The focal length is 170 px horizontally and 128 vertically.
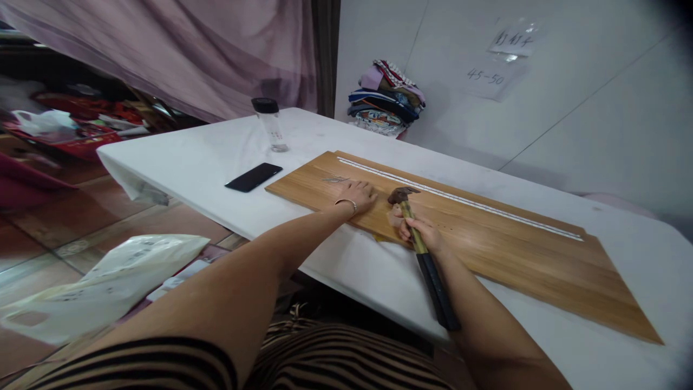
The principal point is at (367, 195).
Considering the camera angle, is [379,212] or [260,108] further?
[260,108]

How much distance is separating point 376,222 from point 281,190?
27.1 centimetres

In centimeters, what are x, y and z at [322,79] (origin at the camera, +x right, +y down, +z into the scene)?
(-42.3, -144.1, 157.3)

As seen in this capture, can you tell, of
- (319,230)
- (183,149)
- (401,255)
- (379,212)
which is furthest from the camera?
(183,149)

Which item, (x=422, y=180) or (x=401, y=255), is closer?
(x=401, y=255)

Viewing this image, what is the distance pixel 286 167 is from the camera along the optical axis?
0.542 metres

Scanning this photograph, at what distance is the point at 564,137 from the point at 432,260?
138.7 cm

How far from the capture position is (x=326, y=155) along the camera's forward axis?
24.11 inches

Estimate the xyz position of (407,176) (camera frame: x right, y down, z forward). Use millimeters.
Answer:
(140, -88, 582)

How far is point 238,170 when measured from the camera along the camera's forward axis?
51.1cm

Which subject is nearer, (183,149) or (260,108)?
(260,108)

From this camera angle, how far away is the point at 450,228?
43.7cm

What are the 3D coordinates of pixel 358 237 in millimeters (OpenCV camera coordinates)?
(-20, 132, 399)

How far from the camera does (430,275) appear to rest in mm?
304

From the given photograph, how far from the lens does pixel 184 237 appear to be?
51.3 cm

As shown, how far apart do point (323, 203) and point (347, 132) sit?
56.9 cm

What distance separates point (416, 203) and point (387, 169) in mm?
199

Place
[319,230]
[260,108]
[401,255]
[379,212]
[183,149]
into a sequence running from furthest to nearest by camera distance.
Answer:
[183,149], [260,108], [379,212], [401,255], [319,230]

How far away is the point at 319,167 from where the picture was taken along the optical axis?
1.811 feet

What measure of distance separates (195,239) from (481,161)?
5.152 ft

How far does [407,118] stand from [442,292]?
1.149m

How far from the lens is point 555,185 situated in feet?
3.801

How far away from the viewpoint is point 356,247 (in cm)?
38.3
